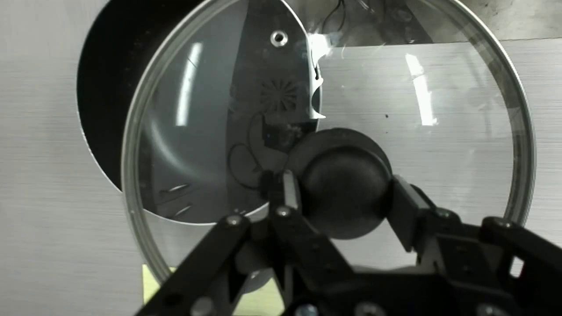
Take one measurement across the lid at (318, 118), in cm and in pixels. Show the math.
Real size: about 25.6 cm
Endpoints: (122, 150), (520, 86)
Apparent size = sqrt((520 - 122)^2 + (150 - 86)^2) = 403 px
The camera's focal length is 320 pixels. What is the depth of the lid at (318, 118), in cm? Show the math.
Distance = focal length * real size / apparent size = 320 * 25.6 / 403 = 20.3 cm
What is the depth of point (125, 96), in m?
0.390
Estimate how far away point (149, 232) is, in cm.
22.8
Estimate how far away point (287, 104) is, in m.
0.212
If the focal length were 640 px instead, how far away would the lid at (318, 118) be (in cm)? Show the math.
Distance = focal length * real size / apparent size = 640 * 25.6 / 403 = 40.7 cm
